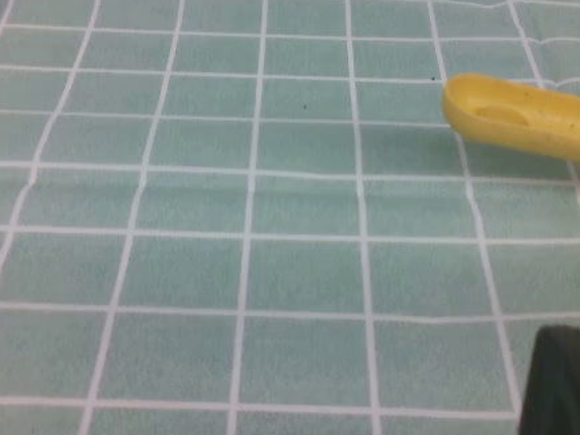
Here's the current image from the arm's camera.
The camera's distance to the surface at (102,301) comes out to 308 millimeters.
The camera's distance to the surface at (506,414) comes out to 278 millimeters.
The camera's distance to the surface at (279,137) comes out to 382 millimeters.
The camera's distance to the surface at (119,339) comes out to 296 millimeters.
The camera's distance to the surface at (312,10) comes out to 468 millimeters.
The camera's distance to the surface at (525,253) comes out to 332 millimeters.
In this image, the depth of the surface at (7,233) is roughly 332 millimeters.
